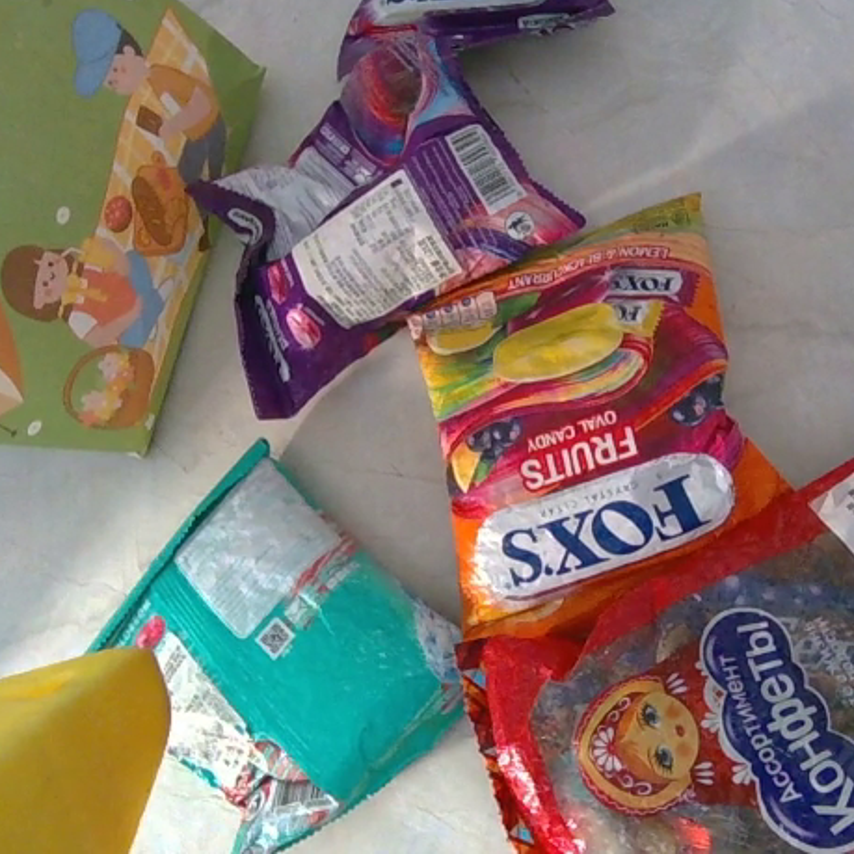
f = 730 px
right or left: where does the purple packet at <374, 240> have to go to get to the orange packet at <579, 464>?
Right.
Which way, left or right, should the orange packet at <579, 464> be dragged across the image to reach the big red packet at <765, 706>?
Right.
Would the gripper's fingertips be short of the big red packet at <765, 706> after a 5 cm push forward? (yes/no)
Yes.
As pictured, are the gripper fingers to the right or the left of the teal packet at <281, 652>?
Right.
